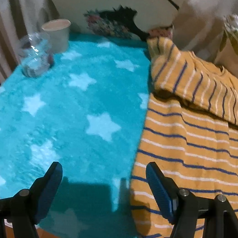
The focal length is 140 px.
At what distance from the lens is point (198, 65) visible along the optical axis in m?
0.341

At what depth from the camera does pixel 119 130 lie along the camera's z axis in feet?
0.766

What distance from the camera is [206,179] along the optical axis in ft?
0.616

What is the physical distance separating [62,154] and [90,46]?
30.9 centimetres

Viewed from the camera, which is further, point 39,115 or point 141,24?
point 141,24

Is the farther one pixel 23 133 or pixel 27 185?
pixel 23 133

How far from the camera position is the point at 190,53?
0.370m

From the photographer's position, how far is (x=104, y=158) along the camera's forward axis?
207 millimetres

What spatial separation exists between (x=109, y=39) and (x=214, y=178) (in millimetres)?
433

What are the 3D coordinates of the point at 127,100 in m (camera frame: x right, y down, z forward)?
(0.017, -0.036, 0.267)

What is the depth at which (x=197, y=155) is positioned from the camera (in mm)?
213

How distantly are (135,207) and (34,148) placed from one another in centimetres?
18.4

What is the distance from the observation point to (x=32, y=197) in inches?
2.36

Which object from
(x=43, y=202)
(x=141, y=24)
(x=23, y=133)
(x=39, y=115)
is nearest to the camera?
(x=43, y=202)

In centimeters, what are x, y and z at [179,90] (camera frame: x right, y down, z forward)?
(11.3, -5.3, 24.1)

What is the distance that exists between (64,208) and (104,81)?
0.251 meters

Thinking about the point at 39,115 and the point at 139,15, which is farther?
the point at 139,15

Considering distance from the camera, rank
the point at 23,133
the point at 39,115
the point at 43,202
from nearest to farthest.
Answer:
1. the point at 43,202
2. the point at 23,133
3. the point at 39,115

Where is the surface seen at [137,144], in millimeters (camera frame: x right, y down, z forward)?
(30, 40, 224)

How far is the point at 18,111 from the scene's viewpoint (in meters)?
0.235

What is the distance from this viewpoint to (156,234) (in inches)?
5.10

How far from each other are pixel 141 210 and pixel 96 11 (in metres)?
0.430

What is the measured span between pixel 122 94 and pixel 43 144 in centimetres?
17.3
